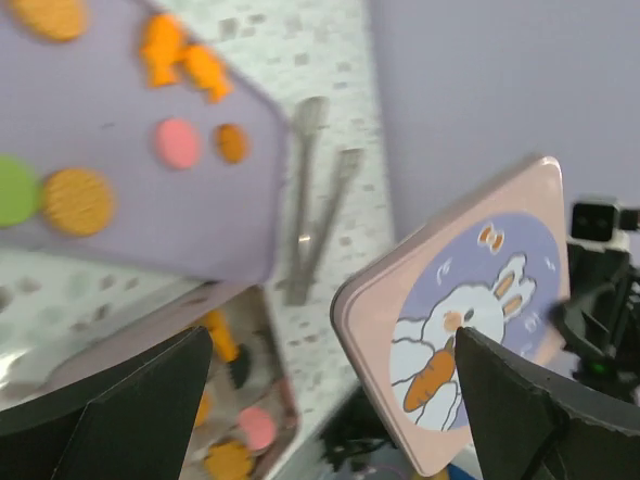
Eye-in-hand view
Suppose a grasp at the current spot misses the pink cookie near [177, 141]. Seen from the camera, which side of the pink cookie near [177, 141] did the empty grasp land on, right or left? Answer: Right.
If the gripper ignored the item closer to the image's top edge, which of the pink cookie near [177, 141] or the orange fish-shaped cookie near [203, 65] would it pick? Answer: The pink cookie.
To measure how far the orange fish-shaped cookie near [203, 65] is from the gripper, holding the tape's zero end at the orange fish-shaped cookie near [203, 65], which way would the tape run as seen from the camera, right or left? Answer: Right.
